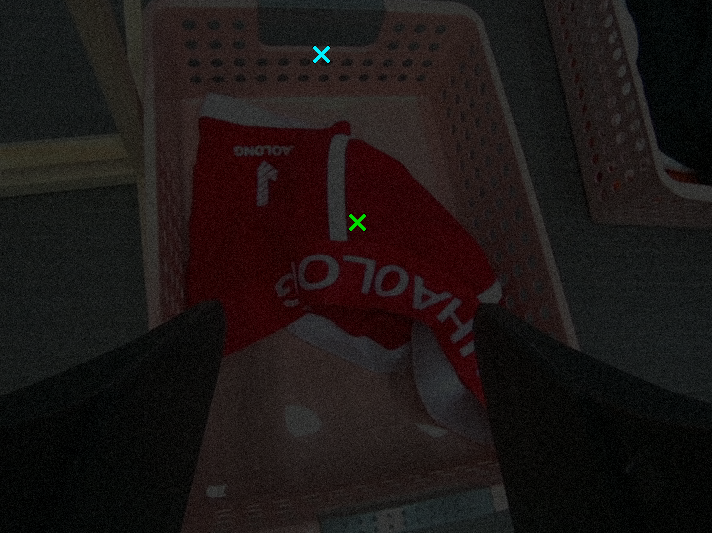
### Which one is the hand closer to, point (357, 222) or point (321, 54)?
The nearer one: point (357, 222).

